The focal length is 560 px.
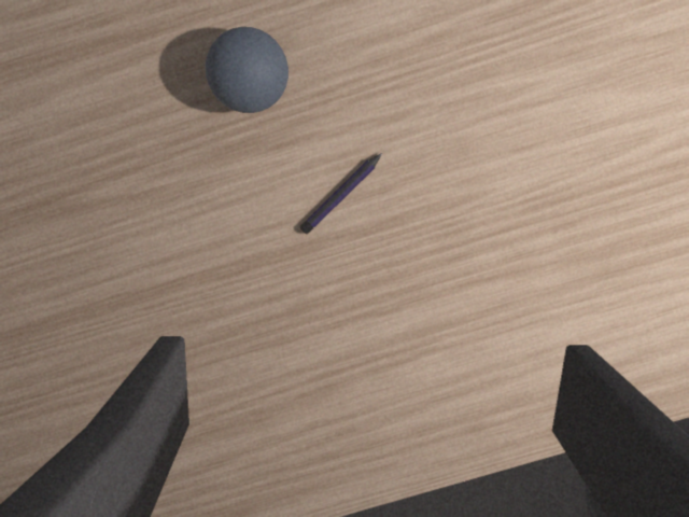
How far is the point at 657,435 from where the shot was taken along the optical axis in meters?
0.080

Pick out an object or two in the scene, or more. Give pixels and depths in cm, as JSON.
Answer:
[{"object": "ball", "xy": [247, 69], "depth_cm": 35.8}, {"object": "pen", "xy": [339, 194], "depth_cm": 43.2}]

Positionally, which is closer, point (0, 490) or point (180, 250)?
point (180, 250)

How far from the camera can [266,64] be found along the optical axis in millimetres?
362

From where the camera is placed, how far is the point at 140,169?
16.85 inches

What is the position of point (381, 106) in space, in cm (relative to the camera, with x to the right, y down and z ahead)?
(2.8, -11.6, 42.4)

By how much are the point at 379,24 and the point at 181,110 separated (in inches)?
6.29

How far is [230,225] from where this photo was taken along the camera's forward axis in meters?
0.444

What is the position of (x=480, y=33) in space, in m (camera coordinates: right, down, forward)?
(0.101, -0.166, 0.413)

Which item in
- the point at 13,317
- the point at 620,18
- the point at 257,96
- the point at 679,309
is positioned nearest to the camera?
the point at 257,96

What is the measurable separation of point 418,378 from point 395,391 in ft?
0.076

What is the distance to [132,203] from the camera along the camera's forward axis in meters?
0.435

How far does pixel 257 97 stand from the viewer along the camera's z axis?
14.59 inches

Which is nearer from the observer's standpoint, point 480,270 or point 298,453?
point 480,270

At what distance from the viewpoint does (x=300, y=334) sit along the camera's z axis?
473mm

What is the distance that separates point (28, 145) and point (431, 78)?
0.307m

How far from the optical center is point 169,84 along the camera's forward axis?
41.2 centimetres

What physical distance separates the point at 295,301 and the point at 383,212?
0.104 m
